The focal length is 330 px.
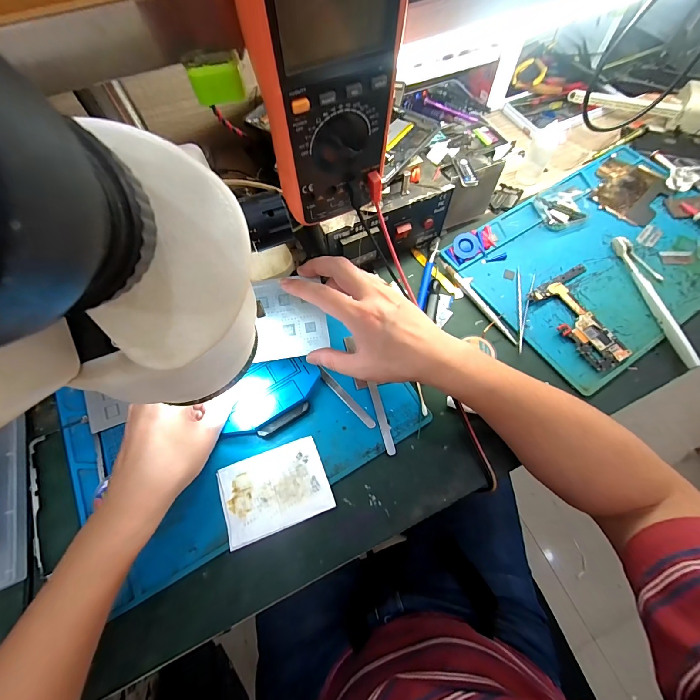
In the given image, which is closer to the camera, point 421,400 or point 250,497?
point 250,497

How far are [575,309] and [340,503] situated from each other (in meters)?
0.355

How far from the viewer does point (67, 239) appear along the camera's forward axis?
77mm

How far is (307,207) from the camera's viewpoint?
0.919 ft

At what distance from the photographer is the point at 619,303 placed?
402 mm

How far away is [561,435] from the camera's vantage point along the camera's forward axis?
28.1 centimetres

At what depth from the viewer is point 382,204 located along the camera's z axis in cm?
37.0

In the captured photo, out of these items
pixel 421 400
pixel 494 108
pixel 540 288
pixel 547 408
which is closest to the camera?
pixel 547 408

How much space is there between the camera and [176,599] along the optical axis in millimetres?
289

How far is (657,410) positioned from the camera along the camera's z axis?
43.35 inches

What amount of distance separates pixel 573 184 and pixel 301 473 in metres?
0.551

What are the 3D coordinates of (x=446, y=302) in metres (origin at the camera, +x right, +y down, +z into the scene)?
(0.122, -0.060, 0.416)

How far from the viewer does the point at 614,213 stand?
1.543 ft

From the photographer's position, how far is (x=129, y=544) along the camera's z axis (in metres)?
0.231

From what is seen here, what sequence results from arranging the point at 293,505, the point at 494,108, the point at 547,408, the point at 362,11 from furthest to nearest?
1. the point at 494,108
2. the point at 293,505
3. the point at 547,408
4. the point at 362,11

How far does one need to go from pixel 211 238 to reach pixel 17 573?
15.55 inches

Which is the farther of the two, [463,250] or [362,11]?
[463,250]

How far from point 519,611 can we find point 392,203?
56.5 cm

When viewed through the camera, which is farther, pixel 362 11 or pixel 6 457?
pixel 6 457

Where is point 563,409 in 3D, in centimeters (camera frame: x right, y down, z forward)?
(18.5, 5.2, 28.5)

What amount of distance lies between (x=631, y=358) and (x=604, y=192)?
275mm

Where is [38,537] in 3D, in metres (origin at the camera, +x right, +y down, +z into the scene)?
(-0.293, 0.176, 0.310)

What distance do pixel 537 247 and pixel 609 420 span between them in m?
0.257
